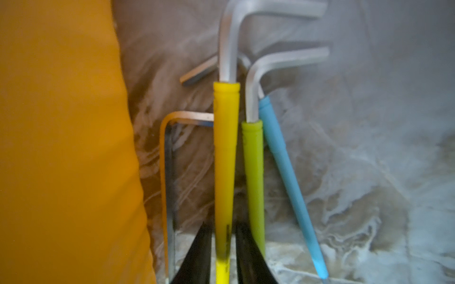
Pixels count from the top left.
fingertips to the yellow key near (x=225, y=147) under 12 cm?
Yes.
